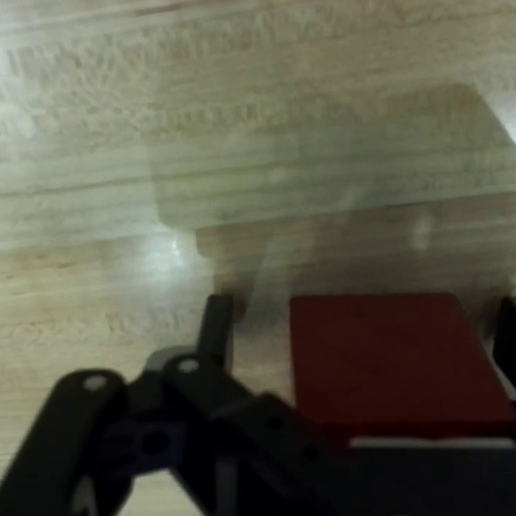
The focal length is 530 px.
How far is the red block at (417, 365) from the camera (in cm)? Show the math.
Physical size ≈ 5.0 cm
Edges: (291, 368), (492, 364)
Size in the image = √((492 − 291)² + (368 − 364)²) = 201 px
Distance = focal length × physical size ÷ size in the image = 530 × 5.0 ÷ 201 = 13.2 cm
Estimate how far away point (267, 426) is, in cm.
8.9
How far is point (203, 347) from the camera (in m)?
0.126
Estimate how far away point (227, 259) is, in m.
0.152
